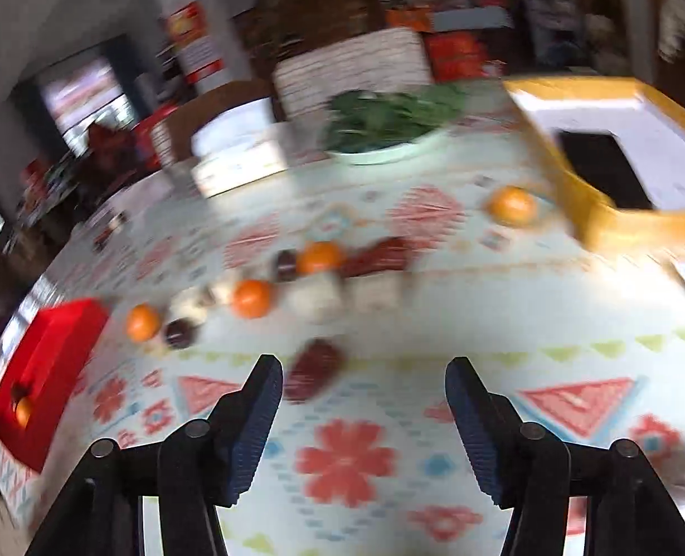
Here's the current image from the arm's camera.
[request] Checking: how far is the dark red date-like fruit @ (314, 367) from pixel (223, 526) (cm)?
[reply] 11.6 cm
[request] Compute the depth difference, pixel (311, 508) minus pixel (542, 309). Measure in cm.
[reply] -3.6 cm
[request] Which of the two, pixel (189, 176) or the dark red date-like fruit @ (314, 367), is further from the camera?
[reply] pixel (189, 176)
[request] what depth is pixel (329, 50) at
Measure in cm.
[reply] 78.7 cm
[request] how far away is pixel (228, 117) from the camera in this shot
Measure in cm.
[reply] 45.5 cm
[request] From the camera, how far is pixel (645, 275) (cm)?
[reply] 16.5 cm
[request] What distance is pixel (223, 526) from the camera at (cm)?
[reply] 15.2 cm
